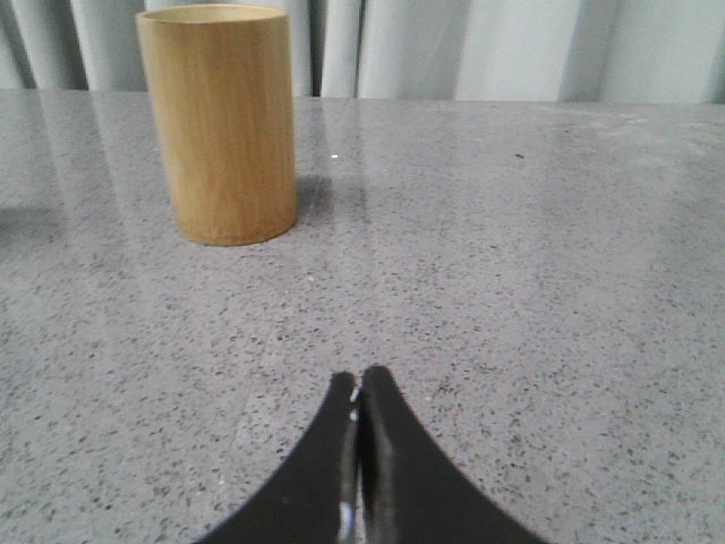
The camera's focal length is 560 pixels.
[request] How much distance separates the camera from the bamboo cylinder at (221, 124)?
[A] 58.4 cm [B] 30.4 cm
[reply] [B]
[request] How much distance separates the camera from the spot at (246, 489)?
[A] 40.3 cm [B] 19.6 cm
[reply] [B]
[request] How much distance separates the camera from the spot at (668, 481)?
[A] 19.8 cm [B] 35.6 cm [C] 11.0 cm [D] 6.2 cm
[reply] [A]
